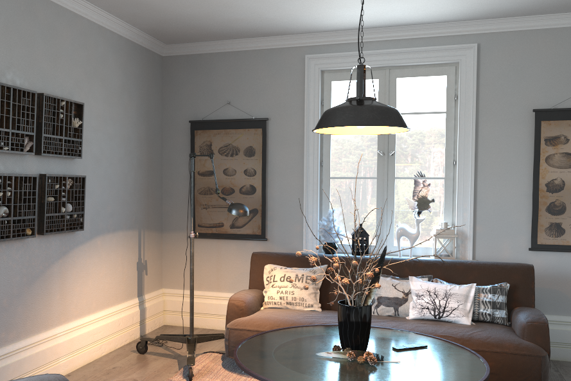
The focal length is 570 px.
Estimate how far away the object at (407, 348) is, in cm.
314.7
